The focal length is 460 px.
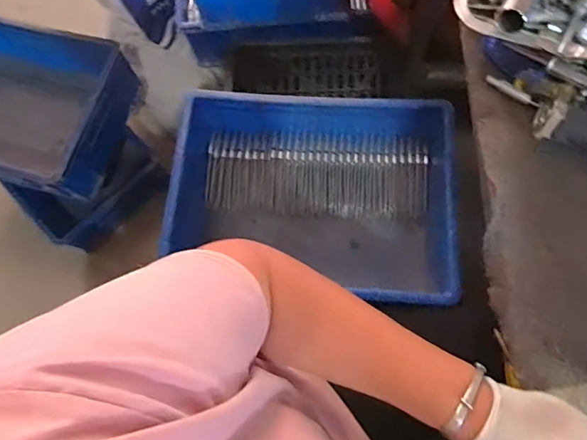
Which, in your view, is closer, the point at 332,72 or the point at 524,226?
the point at 524,226

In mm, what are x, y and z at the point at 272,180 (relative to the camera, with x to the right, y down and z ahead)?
(-35, -68, 774)

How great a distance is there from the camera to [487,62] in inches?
18.86

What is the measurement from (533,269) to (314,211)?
404 millimetres

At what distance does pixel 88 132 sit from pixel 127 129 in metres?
0.136

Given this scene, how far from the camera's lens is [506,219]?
0.430 meters

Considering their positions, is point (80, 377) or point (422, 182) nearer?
point (80, 377)

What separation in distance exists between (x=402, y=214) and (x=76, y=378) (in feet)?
2.065

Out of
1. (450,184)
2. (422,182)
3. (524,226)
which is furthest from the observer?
(422,182)

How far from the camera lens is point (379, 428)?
682 millimetres

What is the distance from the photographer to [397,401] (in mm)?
371

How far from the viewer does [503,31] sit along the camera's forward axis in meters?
0.436

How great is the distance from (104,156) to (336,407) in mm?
732

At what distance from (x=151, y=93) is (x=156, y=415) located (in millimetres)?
1095

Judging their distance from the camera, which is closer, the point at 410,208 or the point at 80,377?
the point at 80,377

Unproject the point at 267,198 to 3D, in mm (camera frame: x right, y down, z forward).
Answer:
(-44, -38, 779)

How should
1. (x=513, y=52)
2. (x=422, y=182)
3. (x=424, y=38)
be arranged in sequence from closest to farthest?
(x=513, y=52) < (x=422, y=182) < (x=424, y=38)

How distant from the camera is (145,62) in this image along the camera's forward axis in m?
1.135

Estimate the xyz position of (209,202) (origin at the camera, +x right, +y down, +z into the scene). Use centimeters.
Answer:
(-14.2, -3.1, 78.5)

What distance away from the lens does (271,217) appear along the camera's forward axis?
0.784m

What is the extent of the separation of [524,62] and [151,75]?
925mm

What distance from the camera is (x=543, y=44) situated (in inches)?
17.56

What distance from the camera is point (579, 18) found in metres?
0.440
